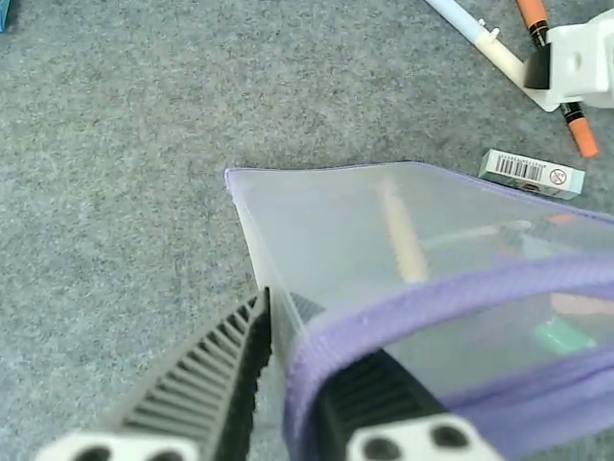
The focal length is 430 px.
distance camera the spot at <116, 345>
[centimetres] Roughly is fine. Its depth is about 28 cm.
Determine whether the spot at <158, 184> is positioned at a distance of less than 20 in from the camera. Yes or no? Yes.
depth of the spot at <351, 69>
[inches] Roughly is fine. About 12 in.
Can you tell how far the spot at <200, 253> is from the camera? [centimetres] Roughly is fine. Around 29 cm.
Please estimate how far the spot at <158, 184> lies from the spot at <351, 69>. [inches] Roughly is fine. Approximately 6 in.
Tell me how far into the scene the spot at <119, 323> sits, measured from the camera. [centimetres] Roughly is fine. It's roughly 28 cm from the lens.
